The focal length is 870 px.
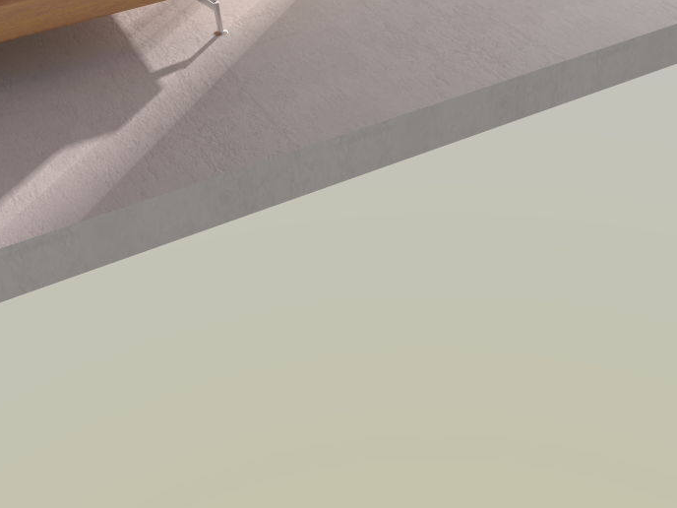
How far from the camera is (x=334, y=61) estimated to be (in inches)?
119

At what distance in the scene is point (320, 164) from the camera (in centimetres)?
271

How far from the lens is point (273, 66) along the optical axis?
3.04 meters

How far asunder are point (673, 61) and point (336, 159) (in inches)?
55.1

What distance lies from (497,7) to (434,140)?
0.74m

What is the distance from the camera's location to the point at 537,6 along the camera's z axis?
3.24m

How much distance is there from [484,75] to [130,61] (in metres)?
1.27

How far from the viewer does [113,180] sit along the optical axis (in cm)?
259

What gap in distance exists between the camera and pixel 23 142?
2.79 metres

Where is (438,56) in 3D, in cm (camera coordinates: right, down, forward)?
(35, -69, 301)

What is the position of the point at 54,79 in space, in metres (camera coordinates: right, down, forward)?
(-0.99, -0.61, 3.08)

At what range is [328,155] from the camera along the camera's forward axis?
8.87 feet

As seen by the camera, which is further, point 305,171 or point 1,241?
point 305,171

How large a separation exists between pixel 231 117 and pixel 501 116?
909mm

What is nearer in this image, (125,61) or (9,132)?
(9,132)

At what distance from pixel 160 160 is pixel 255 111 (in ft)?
1.19

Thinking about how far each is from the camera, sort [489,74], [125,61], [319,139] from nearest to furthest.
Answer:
[319,139], [489,74], [125,61]

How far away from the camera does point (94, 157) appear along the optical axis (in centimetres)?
269

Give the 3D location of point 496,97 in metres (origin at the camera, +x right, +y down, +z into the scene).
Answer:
(0.53, -0.52, 2.88)

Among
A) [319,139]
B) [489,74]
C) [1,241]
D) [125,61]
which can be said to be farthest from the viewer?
[125,61]

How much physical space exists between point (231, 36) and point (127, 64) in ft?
1.29

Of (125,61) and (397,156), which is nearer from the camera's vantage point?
(397,156)

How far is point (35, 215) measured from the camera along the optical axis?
2492 millimetres
